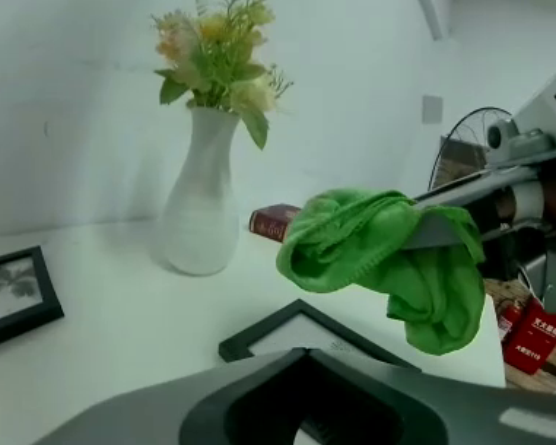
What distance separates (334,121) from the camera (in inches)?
28.80

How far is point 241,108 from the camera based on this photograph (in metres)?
0.198

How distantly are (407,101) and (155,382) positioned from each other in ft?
5.182

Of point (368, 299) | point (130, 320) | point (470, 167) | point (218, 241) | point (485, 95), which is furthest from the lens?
point (470, 167)

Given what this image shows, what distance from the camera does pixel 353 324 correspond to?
0.758 ft

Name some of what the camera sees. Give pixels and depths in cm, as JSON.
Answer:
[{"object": "green cloth", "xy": [380, 251], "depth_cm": 11.9}]

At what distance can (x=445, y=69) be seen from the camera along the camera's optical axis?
1268mm

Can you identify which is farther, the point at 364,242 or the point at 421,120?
the point at 421,120

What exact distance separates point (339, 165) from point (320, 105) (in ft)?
0.819

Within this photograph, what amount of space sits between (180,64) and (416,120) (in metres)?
1.661

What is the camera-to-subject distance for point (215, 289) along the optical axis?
9.91 inches

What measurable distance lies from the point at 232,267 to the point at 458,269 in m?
0.270

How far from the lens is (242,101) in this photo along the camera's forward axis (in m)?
0.210

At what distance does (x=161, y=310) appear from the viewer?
200 millimetres

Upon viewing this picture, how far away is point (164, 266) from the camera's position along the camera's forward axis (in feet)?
0.906

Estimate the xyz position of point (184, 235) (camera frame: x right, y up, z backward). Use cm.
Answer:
(-10.7, -1.4, -24.4)

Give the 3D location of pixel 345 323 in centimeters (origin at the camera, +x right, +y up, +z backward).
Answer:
(7.7, -11.7, -23.1)

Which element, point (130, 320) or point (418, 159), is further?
point (418, 159)
